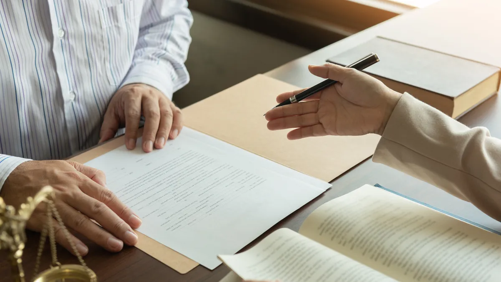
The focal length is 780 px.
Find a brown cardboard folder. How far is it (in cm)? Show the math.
Location: (257, 140)
Edges: (74, 160), (375, 135)
Span in pixels = √((375 - 74)² + (160 - 135)²) = 302 px
True span ≈ 38.2 cm
Distance from the camera = focal length × true span / span in pixels = 780 × 38.2 / 302 = 98.7 cm
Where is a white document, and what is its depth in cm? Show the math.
Location: (205, 194)
Edges: (85, 163), (327, 187)
Span in pixels = √((327 - 85)² + (187 - 163)²) = 243 px
True span ≈ 27.2 cm
Distance from the camera = focal length × true span / span in pixels = 780 × 27.2 / 243 = 87.3 cm
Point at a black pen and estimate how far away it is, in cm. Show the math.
Location: (330, 82)
Edges: (263, 115), (377, 55)
Span in pixels = √((377 - 263)² + (115 - 55)²) = 129 px
True span ≈ 15.4 cm
Distance from the camera = focal length × true span / span in pixels = 780 × 15.4 / 129 = 93.1 cm
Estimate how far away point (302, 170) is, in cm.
91.2
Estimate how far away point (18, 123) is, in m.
1.045
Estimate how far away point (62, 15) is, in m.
1.048
